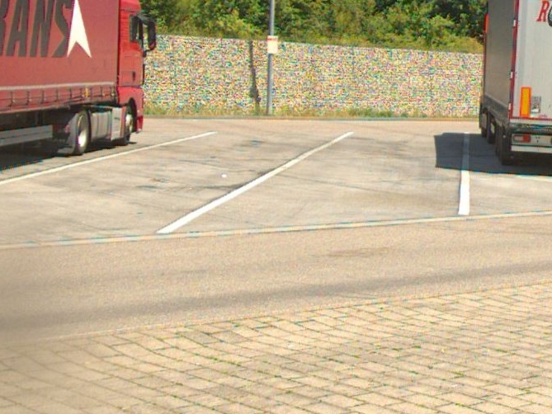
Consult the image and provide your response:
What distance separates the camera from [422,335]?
8035 mm

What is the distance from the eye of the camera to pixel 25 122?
25.2 metres

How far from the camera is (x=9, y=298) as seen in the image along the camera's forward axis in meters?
10.6

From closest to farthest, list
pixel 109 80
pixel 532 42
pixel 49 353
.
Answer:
pixel 49 353 < pixel 532 42 < pixel 109 80

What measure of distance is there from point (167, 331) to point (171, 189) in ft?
43.0

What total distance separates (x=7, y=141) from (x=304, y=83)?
27814 millimetres

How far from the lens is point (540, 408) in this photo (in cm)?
624

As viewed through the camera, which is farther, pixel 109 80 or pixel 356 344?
pixel 109 80

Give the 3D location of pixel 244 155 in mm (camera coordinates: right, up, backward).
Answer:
(-645, 1045, -28578)

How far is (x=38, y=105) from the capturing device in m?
24.0

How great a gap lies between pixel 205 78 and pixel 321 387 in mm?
41323

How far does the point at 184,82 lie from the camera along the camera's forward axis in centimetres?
4705

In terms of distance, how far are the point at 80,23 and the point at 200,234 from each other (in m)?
11.1

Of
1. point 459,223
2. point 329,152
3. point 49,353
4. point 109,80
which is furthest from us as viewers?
point 329,152

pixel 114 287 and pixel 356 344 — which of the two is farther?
pixel 114 287

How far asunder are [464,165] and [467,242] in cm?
1345

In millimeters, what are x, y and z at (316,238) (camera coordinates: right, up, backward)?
(461, -345, -15245)

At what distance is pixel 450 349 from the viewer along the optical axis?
757 cm

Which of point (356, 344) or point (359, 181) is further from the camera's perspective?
point (359, 181)

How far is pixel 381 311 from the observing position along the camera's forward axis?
8.83 metres

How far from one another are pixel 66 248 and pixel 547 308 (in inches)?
259

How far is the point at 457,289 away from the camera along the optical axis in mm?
9618

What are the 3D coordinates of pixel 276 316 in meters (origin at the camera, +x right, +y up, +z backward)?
(0.00, -0.65, -8.54)
